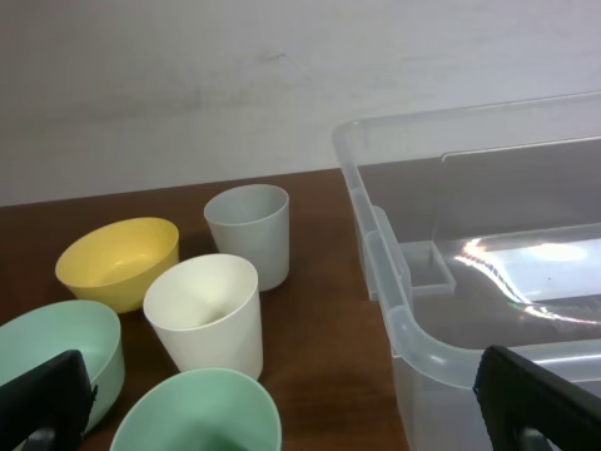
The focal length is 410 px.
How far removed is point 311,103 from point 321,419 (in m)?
0.432

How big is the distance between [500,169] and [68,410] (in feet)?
1.223

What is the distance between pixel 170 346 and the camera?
0.251m

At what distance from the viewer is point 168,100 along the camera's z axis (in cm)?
57.2

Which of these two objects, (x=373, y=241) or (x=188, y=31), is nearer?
(x=373, y=241)

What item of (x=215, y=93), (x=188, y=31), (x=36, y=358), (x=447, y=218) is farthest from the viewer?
(x=215, y=93)

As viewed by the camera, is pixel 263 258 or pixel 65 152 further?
pixel 65 152

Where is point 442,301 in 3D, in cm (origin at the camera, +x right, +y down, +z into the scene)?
(11.9, 6.4, 34.5)

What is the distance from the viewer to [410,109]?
1.915ft

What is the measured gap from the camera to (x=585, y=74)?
1.847 feet

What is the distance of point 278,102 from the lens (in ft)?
1.886

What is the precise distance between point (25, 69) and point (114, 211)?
228mm

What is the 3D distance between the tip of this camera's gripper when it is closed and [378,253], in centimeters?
6.6

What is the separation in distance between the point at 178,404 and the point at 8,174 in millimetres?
602

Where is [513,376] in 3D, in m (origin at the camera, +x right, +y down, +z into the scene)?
(0.043, 0.030, 0.083)

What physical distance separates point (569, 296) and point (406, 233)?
143 millimetres

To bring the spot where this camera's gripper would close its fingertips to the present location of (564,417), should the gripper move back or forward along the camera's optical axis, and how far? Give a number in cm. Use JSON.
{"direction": "back", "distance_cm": 2.7}

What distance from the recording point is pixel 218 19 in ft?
1.716

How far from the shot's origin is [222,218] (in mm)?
381

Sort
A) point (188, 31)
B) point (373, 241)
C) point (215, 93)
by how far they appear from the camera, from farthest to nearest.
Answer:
point (215, 93) → point (188, 31) → point (373, 241)

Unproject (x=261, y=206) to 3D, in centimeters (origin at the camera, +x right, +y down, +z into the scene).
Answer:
(-3.9, -1.9, 39.4)

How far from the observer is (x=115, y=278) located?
427mm

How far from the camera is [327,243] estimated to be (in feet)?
1.465

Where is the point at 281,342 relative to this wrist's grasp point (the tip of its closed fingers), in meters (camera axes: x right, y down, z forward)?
(-0.012, 0.061, 0.234)

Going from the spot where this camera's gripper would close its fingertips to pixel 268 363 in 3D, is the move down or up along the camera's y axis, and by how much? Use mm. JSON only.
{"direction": "down", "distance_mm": 72}

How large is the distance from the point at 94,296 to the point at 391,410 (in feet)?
0.864
